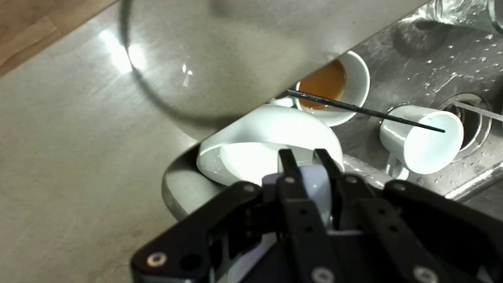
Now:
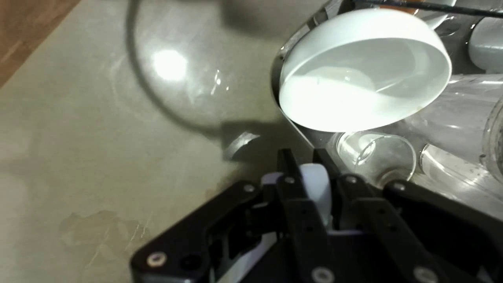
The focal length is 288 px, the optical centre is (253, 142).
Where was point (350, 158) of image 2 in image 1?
hidden
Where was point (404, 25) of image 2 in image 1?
[307, 132]
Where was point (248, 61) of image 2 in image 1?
[145, 167]
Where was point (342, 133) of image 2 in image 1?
hidden
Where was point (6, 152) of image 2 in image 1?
out of view
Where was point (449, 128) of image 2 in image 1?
hidden
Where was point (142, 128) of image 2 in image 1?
[31, 212]
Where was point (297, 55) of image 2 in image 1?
[215, 136]
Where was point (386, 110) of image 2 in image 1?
hidden
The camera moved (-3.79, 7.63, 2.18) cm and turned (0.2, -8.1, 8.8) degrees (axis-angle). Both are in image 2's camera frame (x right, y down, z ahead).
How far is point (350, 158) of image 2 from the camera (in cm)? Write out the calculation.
Match in image 1: hidden, so can't triangulate
Depth ≈ 37.3 cm
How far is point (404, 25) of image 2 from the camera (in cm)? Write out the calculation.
Match in image 1: (307, 132)
Lens distortion: small
Without the rotation = (307, 132) rotated by (-0.2, 8.1, -8.8) degrees = (348, 121)
Parallax in y = 121 − 25 = 96 px
Pixels from centre = 121 − 142 = -21 px
Depth = (focal length × move down − pixels from centre × move ahead) ÷ parallax = (288 × 7.63 − (-21) × 2.18) ÷ 96 = (2197.44 − (-45.78)) ÷ 96 = 2243.22 ÷ 96 = 23.4 cm
